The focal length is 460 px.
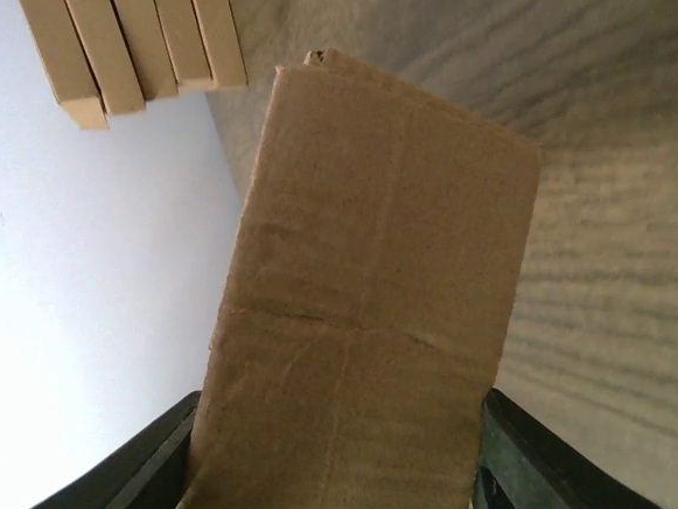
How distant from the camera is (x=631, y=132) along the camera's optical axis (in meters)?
0.138

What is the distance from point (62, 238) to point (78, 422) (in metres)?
0.260

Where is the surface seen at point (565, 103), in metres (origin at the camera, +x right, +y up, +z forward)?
(0.077, 0.051, 0.154)

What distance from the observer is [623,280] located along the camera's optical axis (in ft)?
0.515

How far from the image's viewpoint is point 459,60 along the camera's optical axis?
190mm

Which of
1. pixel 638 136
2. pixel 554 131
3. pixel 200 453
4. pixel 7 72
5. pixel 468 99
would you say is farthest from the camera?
pixel 7 72

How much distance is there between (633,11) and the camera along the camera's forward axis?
12.6 centimetres

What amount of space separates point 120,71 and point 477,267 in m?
0.401

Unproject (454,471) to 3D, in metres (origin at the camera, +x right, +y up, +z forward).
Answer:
(0.021, -0.040, 0.084)

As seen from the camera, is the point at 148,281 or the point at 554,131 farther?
the point at 148,281

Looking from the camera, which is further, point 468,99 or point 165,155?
point 165,155

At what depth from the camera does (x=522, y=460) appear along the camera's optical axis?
0.215ft

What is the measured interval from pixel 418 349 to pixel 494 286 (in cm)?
1.9

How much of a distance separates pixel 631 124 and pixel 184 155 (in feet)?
2.088

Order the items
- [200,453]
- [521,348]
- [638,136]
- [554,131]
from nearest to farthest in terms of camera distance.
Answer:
1. [200,453]
2. [638,136]
3. [554,131]
4. [521,348]

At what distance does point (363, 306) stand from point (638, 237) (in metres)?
0.116

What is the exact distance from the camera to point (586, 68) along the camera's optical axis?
143 millimetres

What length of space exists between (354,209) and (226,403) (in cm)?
3.8

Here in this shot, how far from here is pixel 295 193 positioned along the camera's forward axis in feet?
0.251

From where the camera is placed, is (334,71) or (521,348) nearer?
(334,71)

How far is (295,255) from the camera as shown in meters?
0.077

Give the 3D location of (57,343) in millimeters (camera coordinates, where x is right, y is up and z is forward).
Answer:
(-389, -124, 622)

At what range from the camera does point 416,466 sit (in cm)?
8.2
